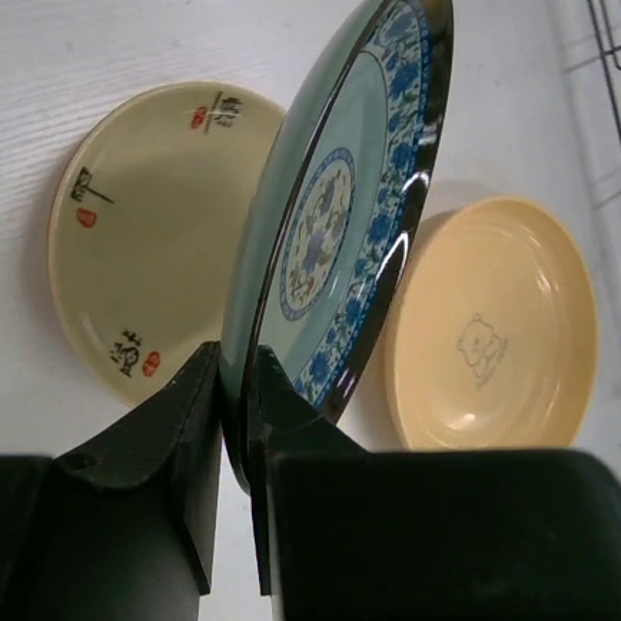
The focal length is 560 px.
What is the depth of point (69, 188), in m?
0.207
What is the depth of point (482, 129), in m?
0.369
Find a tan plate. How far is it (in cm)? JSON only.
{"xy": [158, 186], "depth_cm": 24.0}
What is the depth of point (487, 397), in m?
0.375
